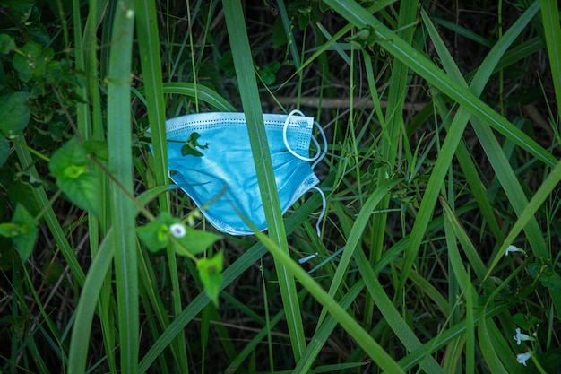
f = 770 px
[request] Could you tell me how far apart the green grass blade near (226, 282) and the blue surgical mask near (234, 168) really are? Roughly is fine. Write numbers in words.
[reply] Fourteen centimetres
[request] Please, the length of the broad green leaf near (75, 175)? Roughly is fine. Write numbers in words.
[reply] Seven centimetres
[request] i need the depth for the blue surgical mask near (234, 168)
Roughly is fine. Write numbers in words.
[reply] Ninety-two centimetres
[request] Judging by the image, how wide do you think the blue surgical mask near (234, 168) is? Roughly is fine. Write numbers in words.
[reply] Seventeen centimetres
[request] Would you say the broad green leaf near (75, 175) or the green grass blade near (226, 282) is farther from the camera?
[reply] The green grass blade
